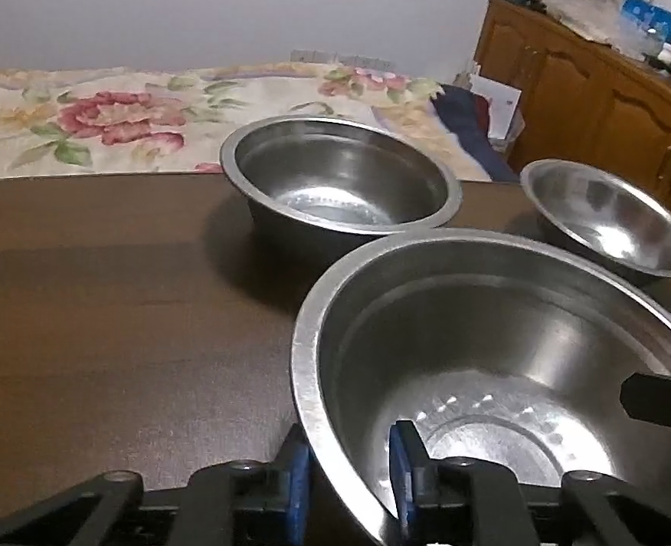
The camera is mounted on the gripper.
Prompt: What distance is pixel (224, 32) from the camera at? (in metres)
Response: 1.93

Prompt: What distance is pixel (217, 72) from the camera at? (in metres)
Response: 1.30

Prompt: What distance is pixel (147, 81) from the camera at? (in metres)
Response: 1.21

Prompt: What distance is pixel (153, 350) from the camera at? (in metres)
Response: 0.23

Prompt: What distance is pixel (666, 105) from the camera at? (in metres)
Response: 1.28

Prompt: What distance is pixel (195, 119) from the camera at? (in metres)
Response: 1.06

Prompt: How far off is pixel (323, 131) from whoever took this picture? (in metres)
Response: 0.35

